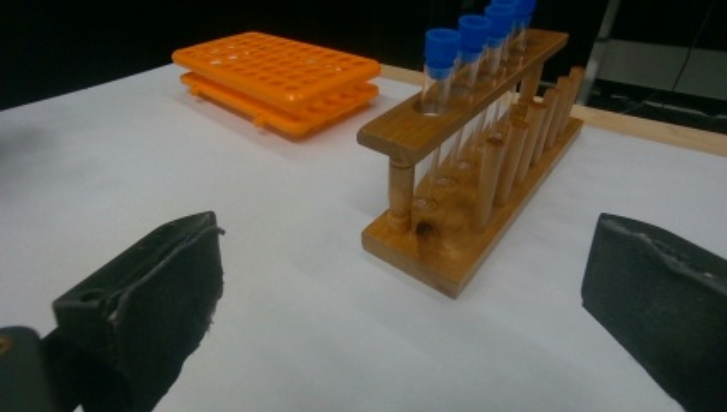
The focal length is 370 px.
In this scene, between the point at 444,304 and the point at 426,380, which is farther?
the point at 444,304

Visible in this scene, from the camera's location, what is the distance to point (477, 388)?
0.167 m

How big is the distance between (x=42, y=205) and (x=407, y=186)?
11.54 inches

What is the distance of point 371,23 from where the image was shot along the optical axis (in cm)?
154.7

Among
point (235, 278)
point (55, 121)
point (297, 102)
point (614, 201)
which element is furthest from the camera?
point (55, 121)

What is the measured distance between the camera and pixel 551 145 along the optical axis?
29.6cm

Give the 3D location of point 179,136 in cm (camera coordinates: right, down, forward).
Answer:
(-18.8, -7.1, 38.1)

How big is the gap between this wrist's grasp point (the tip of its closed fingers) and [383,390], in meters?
0.095

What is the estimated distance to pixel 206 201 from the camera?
0.288 meters

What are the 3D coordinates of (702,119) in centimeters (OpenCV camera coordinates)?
(148.4, -37.6, 161.9)

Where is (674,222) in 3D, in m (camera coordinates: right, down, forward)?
(0.206, 0.011, 0.244)

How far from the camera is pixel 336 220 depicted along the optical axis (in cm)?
26.4

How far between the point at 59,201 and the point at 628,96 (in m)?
2.212

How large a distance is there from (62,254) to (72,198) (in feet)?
0.241

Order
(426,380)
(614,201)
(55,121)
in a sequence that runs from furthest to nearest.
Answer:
(55,121), (614,201), (426,380)

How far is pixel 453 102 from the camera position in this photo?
0.206 meters

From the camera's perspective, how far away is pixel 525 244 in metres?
0.237

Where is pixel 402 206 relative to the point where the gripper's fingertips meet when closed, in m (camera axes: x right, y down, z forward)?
(0.014, -0.006, 0.102)

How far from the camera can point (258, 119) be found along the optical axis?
0.365 metres

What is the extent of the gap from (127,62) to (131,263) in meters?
1.135

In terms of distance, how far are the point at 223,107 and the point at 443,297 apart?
0.350 m

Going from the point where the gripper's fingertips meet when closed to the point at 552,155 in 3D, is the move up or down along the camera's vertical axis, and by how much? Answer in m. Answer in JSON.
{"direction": "up", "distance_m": 0.046}

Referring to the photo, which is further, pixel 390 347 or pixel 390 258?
pixel 390 258

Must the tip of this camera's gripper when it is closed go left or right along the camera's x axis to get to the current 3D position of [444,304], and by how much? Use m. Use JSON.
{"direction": "right", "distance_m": 0.036}

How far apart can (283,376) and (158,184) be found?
8.43 inches

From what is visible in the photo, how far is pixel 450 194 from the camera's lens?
258 millimetres

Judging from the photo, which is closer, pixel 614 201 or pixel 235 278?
pixel 235 278
